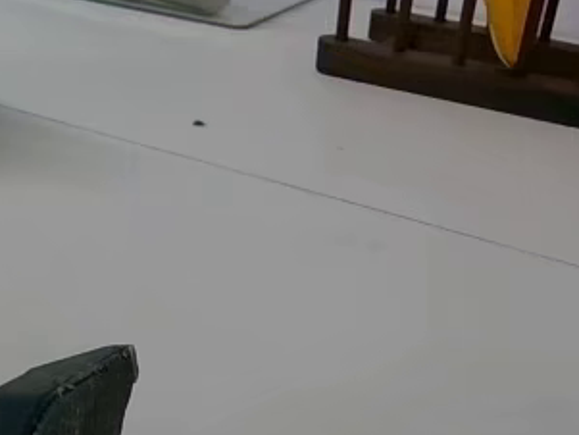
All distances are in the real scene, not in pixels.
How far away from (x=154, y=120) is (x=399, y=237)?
0.150 metres

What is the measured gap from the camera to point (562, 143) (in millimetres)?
396

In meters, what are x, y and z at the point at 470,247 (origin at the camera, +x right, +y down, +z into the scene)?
(0.068, 0.012, 0.283)

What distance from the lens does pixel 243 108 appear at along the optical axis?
1.321 feet

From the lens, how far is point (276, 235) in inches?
11.03

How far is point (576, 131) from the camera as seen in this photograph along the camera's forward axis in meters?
0.415

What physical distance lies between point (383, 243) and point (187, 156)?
4.14 inches

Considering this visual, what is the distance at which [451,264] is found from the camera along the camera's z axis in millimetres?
270

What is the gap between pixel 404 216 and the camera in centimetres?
30.3

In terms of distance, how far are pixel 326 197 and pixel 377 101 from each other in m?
0.137

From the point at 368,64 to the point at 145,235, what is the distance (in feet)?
0.754

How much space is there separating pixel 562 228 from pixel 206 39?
0.292 metres

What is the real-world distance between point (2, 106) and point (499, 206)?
0.238 metres

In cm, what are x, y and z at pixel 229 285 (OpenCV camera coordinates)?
(-1.9, 2.3, 24.7)

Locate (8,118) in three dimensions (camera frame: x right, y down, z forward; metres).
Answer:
(-0.131, -0.046, 0.363)

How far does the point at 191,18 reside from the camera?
548 mm

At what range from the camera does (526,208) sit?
0.319 m

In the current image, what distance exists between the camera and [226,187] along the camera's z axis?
12.33 inches
